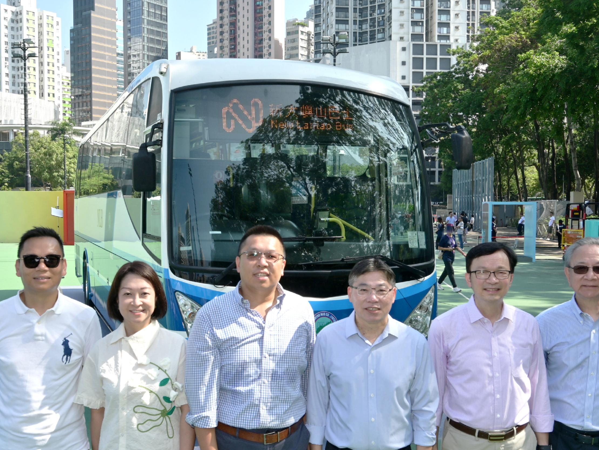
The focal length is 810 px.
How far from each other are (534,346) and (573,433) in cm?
44

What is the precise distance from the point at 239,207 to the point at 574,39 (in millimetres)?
23822

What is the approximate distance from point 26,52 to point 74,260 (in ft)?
49.4

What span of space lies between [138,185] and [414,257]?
8.07 feet

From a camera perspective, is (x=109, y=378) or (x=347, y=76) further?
(x=347, y=76)

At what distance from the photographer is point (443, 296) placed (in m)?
18.0

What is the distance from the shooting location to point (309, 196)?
6.99 meters

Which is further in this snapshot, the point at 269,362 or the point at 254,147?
the point at 254,147

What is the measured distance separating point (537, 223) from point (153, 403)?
161 feet

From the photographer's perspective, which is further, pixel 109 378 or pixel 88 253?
pixel 88 253

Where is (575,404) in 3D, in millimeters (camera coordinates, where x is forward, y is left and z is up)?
(3504, -1216, -786)

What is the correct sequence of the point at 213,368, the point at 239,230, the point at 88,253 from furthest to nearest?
the point at 88,253 → the point at 239,230 → the point at 213,368

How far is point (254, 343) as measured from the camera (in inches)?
132

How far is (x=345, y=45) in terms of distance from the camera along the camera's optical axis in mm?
23662

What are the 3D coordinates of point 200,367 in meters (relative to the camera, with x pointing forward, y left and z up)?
(3.32, 0.41, -0.59)

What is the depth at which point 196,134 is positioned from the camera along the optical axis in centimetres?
705

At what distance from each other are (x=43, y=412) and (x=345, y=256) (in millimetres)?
3730

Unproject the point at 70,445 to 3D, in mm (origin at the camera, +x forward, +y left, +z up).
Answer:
(3394, 971, -930)

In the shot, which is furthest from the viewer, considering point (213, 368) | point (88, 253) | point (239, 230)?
point (88, 253)

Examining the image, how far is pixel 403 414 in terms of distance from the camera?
3.35 metres

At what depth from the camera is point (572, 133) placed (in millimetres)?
41601

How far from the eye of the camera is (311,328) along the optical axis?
3519mm

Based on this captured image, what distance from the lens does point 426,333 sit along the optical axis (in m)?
7.29
